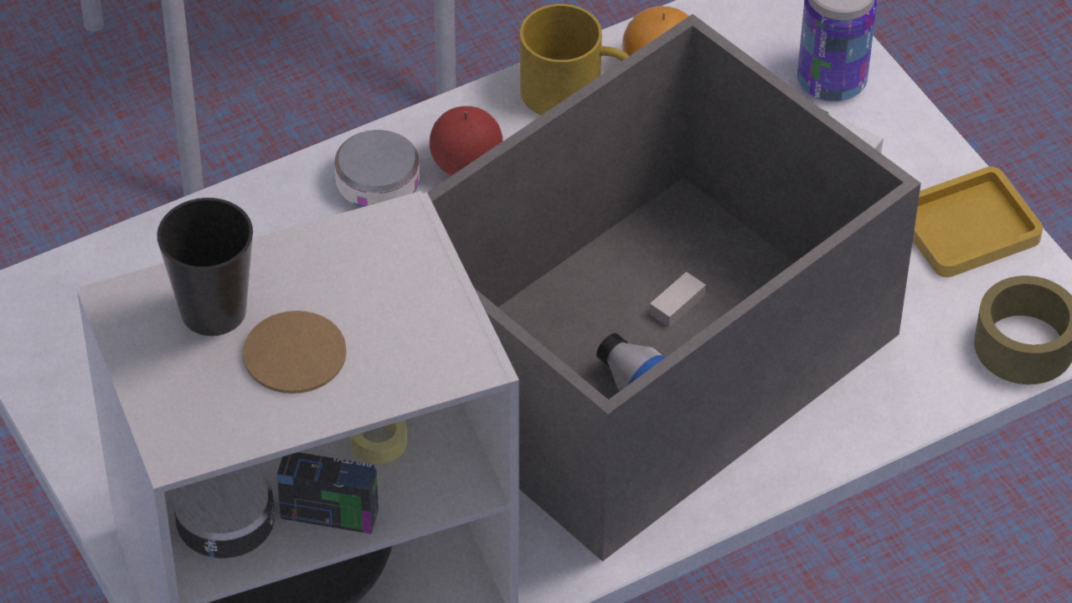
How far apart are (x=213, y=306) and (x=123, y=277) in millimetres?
118

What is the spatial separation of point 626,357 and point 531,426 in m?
0.170

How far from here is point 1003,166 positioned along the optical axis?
445.7cm

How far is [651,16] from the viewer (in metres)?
3.318

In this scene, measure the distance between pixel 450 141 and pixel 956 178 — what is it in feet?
1.677

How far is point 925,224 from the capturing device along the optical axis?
3.234 m

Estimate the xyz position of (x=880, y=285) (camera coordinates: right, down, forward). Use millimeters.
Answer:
(326, -15, 3046)

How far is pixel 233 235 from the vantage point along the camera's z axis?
2.677 metres

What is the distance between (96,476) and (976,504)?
143.6cm

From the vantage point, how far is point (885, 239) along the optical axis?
9.825 ft

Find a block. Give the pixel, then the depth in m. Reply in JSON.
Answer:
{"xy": [677, 299], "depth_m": 3.147}

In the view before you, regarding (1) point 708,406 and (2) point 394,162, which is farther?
(2) point 394,162

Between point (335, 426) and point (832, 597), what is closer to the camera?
point (335, 426)

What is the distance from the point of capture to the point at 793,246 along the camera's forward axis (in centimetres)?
318.4

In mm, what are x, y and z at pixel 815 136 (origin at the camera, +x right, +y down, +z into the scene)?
(264, -156, 3049)

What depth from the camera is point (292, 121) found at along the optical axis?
4505 millimetres

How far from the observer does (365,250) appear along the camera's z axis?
2755mm
